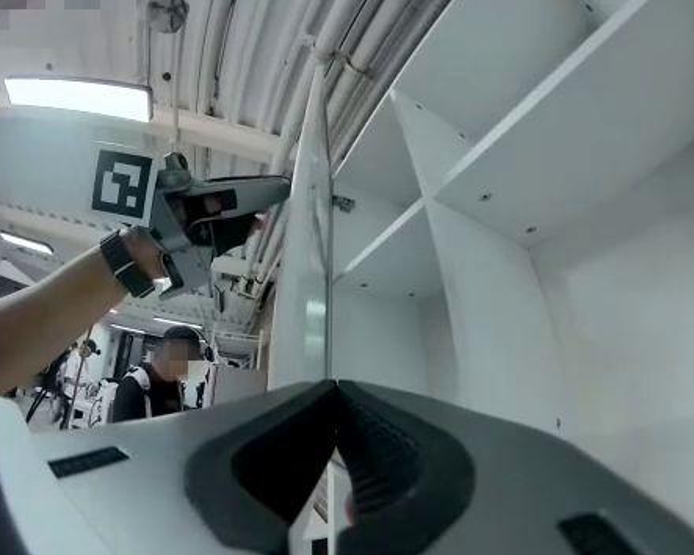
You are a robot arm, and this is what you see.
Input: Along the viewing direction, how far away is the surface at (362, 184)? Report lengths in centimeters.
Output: 60.7
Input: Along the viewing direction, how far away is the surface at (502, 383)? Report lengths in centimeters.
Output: 20.0
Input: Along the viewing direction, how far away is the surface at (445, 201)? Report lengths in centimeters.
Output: 24.8
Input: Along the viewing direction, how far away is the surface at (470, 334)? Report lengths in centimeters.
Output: 20.2
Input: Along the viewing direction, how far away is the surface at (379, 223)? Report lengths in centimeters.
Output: 60.3
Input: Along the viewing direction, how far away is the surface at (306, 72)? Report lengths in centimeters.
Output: 78.6
